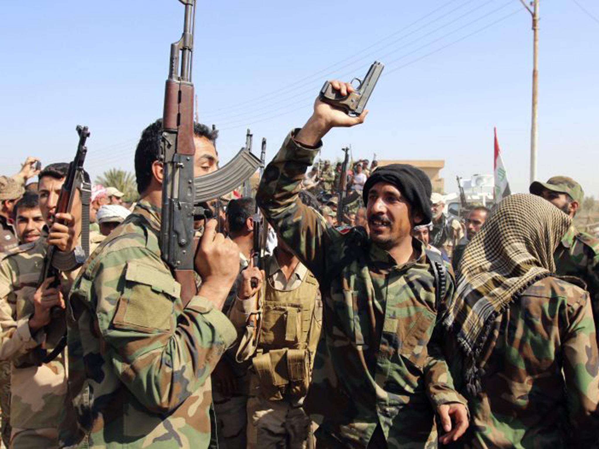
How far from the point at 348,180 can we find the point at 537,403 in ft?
49.6

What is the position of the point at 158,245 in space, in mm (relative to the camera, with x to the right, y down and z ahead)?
(-568, 87, 2326)

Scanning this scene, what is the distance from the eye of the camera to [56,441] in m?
3.59

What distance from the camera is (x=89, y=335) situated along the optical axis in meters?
2.23

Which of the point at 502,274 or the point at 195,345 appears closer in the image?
the point at 195,345

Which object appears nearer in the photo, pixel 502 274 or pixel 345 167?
pixel 502 274

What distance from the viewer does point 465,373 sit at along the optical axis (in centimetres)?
270

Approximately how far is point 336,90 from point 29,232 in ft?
10.6

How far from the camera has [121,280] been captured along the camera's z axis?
6.86ft

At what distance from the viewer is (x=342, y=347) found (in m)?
2.94

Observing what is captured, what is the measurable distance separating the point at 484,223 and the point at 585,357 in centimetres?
83

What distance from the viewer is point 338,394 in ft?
9.62

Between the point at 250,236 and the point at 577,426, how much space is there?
305 centimetres

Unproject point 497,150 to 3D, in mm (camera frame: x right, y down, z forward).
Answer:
(3683, -1376, 10688)

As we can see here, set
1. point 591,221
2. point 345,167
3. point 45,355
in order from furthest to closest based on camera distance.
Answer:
point 591,221 > point 345,167 > point 45,355

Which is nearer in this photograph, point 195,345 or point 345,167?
point 195,345

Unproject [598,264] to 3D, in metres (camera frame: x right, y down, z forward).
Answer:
(2.02, 0.27, 3.89)

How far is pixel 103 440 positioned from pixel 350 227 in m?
1.92

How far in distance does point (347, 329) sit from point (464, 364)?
588 millimetres

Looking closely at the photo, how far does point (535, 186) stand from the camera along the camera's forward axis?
5.45 metres

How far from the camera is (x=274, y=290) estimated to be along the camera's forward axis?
4129mm

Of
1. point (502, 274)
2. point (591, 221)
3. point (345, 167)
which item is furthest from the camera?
point (591, 221)

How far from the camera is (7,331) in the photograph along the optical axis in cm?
331
